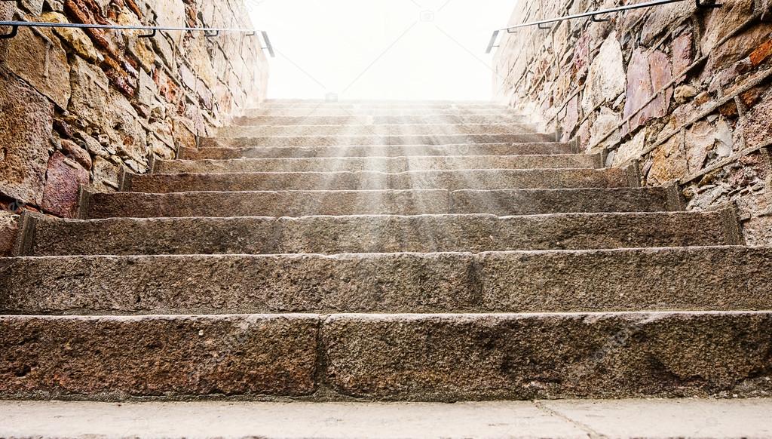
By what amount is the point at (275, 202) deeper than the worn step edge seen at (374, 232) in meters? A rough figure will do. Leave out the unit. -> 0.3
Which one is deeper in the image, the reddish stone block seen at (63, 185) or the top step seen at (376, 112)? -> top step
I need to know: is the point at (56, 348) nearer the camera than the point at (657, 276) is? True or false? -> true
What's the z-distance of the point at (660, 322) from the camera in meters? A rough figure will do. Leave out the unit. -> 1.3
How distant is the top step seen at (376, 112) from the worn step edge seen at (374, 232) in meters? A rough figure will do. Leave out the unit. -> 2.9
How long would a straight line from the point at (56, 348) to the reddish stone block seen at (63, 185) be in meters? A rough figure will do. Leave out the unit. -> 1.0
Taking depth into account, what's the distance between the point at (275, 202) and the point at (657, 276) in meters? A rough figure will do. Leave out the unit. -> 1.6
